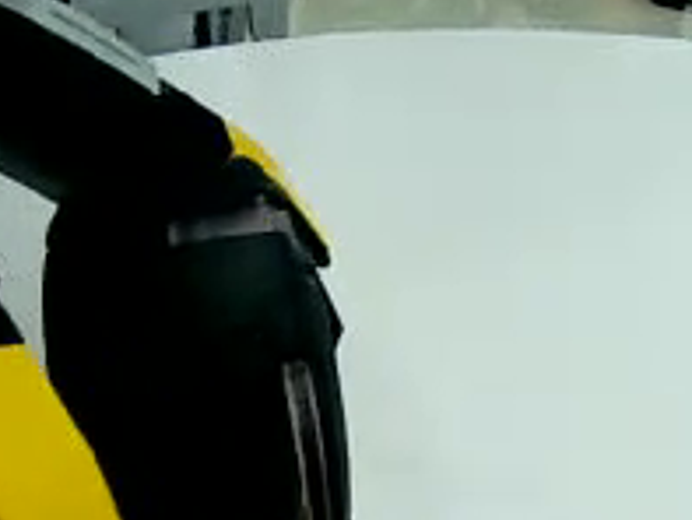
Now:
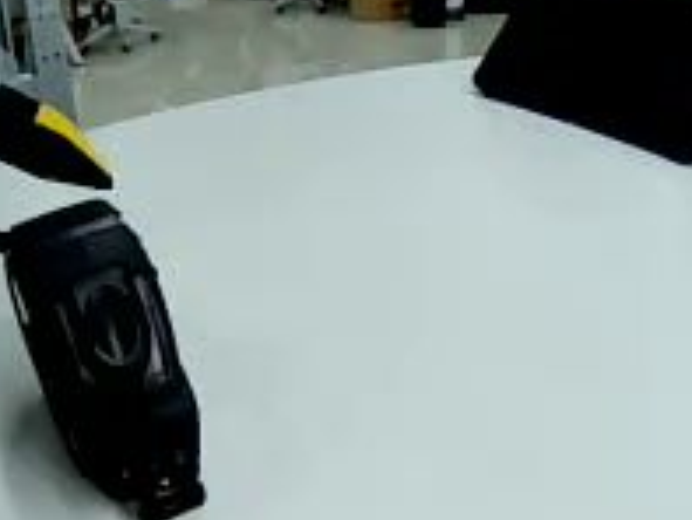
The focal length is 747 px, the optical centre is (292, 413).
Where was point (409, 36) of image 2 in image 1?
[646, 12]
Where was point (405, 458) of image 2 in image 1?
out of view
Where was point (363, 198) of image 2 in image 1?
[648, 208]
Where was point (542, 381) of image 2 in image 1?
out of view
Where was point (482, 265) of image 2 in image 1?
out of view
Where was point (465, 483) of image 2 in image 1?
out of view
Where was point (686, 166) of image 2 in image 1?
out of view
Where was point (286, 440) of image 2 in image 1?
out of view
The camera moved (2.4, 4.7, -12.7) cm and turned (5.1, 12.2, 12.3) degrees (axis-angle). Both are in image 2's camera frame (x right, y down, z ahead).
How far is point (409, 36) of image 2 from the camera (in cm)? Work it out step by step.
Match in image 1: (646, 12)
Lens distortion: too large to triangulate
Depth: about 381.1 cm
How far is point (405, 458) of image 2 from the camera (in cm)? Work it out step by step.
Match in image 1: out of view, so can't triangulate
Depth: about 26.1 cm
